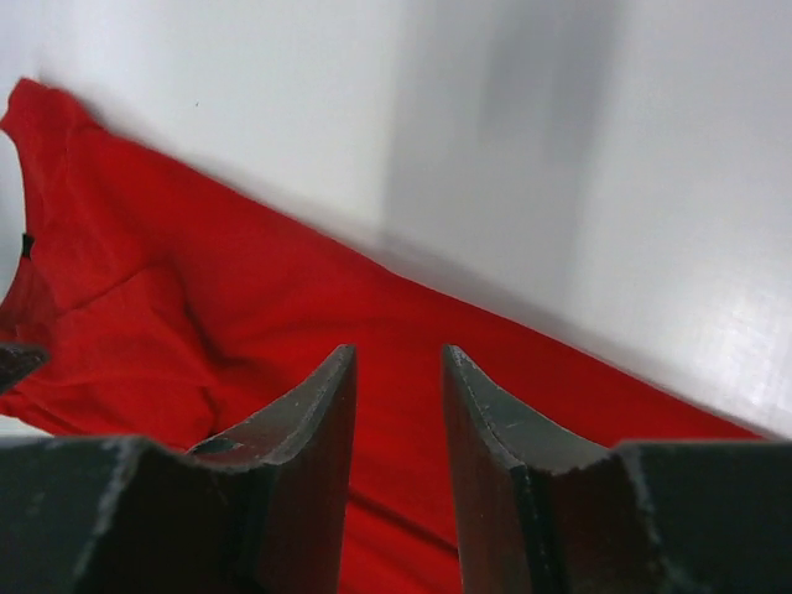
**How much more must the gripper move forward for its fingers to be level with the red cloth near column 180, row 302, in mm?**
97

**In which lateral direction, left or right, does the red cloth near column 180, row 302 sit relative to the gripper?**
left

